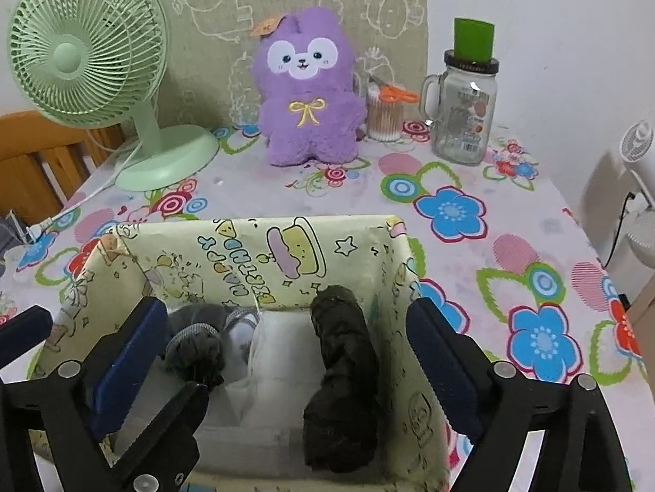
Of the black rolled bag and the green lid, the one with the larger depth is the green lid.
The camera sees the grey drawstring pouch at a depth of 18.8 cm.
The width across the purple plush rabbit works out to 12.3 cm.
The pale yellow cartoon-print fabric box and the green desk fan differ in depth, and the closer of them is the pale yellow cartoon-print fabric box.
